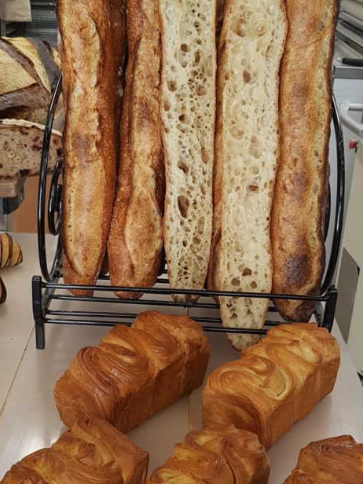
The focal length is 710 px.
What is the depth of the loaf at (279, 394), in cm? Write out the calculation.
Edges: (208, 428), (325, 329)
True size ~ 19.9 cm
Size in the image = sqrt((325 - 208)**2 + (428 - 329)**2) = 153 px
Depth = focal length * true size / size in the image = 710 * 19.9 / 153 = 92.3 cm
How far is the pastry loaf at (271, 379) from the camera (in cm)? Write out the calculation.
Edges: (208, 428), (325, 329)
True size ~ 19.9 cm
Size in the image = sqrt((325 - 208)**2 + (428 - 329)**2) = 153 px
Depth = focal length * true size / size in the image = 710 * 19.9 / 153 = 92.3 cm
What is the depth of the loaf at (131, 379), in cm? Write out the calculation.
Edges: (59, 418), (201, 327)
True size ~ 22.4 cm
Size in the image = sqrt((201 - 59)**2 + (418 - 327)**2) = 169 px
Depth = focal length * true size / size in the image = 710 * 22.4 / 169 = 94.1 cm
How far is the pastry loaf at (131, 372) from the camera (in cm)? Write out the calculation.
Edges: (61, 420), (202, 328)
True size ~ 22.4 cm
Size in the image = sqrt((202 - 61)**2 + (420 - 328)**2) = 168 px
Depth = focal length * true size / size in the image = 710 * 22.4 / 168 = 94.7 cm
